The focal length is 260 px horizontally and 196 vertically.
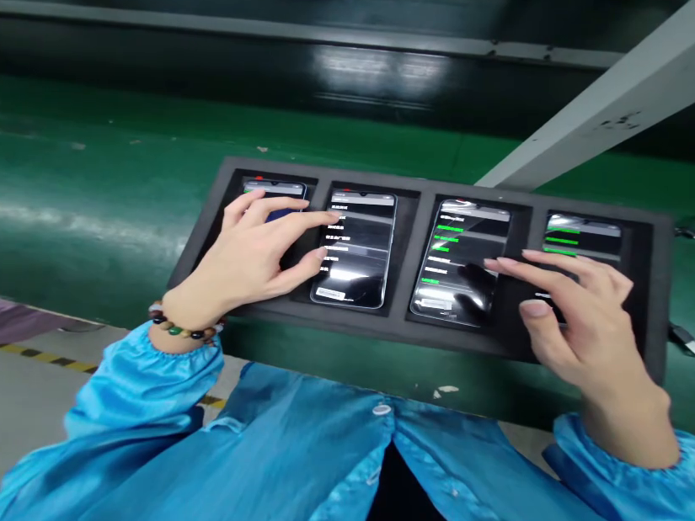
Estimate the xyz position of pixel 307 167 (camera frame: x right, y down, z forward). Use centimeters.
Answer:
(-4.8, -14.7, 30.5)

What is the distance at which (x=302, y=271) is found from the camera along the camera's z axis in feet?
0.776

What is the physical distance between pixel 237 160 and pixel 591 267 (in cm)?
37.9

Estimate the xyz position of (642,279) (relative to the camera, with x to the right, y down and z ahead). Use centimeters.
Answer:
(29.0, 2.4, 26.7)

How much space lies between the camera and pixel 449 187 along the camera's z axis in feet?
0.949

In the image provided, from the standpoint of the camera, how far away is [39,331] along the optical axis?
3.810 feet

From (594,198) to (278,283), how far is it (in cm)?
51.9

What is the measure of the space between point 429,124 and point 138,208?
1.632 ft

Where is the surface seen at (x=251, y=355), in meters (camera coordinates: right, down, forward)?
(-0.130, 0.170, 0.357)

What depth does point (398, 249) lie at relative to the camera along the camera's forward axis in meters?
0.295

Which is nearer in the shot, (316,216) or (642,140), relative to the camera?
(316,216)

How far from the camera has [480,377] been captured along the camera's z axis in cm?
34.1

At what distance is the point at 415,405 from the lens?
0.331 metres

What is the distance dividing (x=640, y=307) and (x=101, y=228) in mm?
695

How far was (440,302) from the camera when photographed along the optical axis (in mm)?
277

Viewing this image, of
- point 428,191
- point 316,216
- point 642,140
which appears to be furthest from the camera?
point 642,140

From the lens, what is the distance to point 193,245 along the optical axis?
288mm

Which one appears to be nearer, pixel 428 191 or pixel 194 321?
pixel 194 321

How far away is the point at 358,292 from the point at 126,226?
396 millimetres

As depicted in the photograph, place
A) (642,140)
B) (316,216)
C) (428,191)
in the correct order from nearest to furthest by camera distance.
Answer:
(316,216) → (428,191) → (642,140)

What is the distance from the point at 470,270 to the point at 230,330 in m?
0.322

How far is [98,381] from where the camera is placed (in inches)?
9.58
